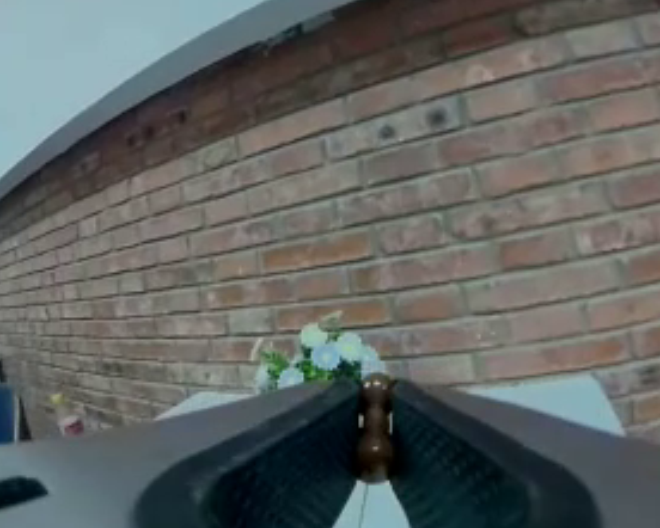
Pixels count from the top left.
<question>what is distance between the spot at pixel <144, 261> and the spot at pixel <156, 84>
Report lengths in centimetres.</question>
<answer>Roughly 41.5 centimetres in a straight line.</answer>
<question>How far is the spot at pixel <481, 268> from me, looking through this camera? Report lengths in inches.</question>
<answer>The spot at pixel <481, 268> sits about 20.4 inches away.</answer>
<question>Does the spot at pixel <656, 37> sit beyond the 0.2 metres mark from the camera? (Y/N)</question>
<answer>Y</answer>
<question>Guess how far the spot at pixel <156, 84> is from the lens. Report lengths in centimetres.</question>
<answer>Close to 65.3 centimetres.</answer>
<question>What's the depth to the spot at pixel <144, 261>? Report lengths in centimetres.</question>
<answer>Estimated at 84.7 centimetres.</answer>
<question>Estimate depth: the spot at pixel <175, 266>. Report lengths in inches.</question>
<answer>I'd say 31.5 inches.</answer>
